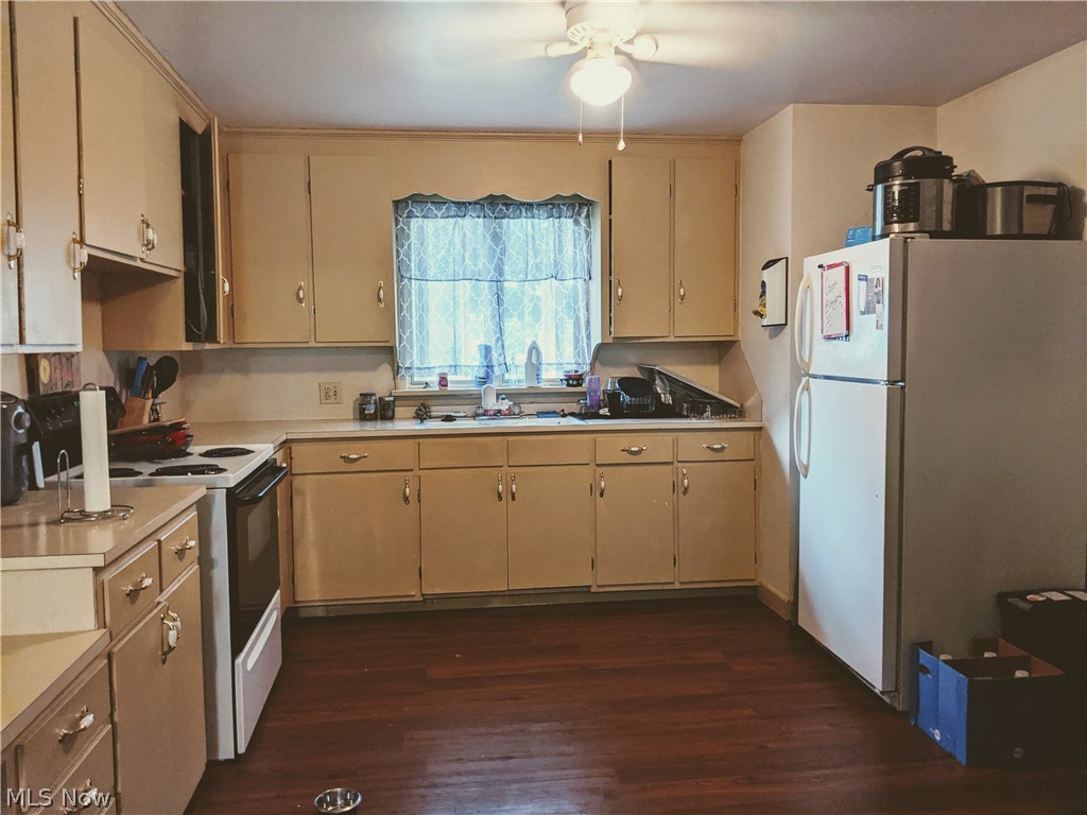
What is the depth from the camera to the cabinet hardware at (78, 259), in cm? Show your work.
Opposite edges: (78, 236), (77, 279)
Physical size parallel to the image plane ≈ 11.9 cm
Size in the image = √((78 - 77)² + (279 - 236)²) = 43 px
Focal length ≈ 850 px
Depth = focal length · physical size / size in the image = 850 · 11.9 / 43 = 235.2 cm
